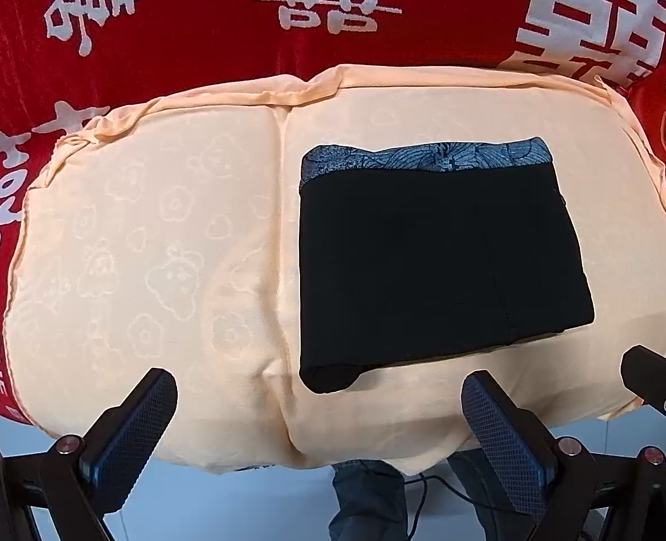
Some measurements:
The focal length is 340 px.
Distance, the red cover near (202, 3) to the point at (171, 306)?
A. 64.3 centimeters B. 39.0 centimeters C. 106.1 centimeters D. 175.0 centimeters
B
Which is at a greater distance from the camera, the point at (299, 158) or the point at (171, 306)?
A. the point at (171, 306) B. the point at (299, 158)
B
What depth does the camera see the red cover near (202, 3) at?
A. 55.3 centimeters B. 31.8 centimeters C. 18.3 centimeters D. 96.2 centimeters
B
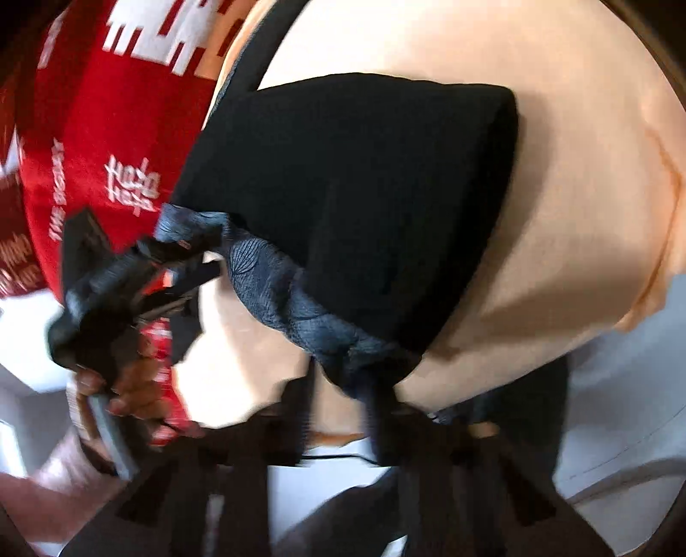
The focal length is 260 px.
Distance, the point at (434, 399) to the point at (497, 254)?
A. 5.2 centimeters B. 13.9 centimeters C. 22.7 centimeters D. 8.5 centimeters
D
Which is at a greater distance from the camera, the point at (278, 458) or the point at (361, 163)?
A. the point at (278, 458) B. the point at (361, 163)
B
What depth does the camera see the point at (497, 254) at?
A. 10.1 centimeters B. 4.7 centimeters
A
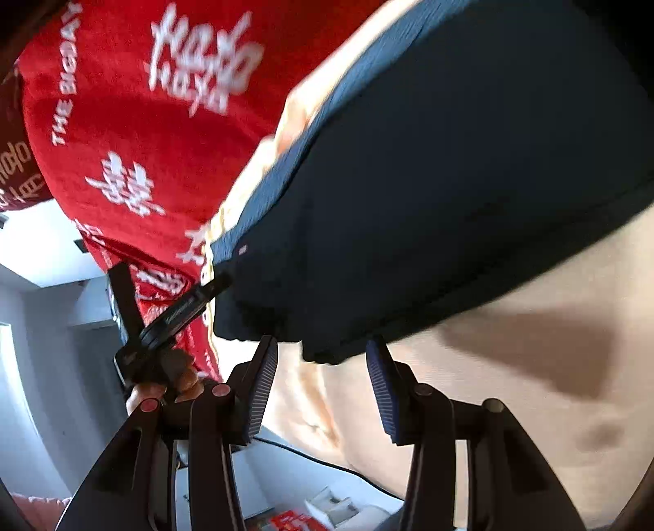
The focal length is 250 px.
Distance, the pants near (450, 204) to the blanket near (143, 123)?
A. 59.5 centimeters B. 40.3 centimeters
B
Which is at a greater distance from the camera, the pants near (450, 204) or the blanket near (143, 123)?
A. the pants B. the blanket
B
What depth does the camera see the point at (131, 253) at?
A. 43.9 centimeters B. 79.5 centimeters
B
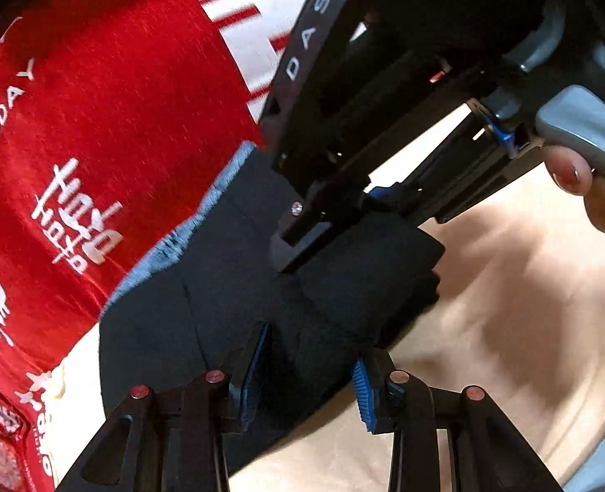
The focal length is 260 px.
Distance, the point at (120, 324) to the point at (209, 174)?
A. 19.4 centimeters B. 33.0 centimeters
A
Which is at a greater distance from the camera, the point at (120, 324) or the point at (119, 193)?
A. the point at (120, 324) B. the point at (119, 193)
B
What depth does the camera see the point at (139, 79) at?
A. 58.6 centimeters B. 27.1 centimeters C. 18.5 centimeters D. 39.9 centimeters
C
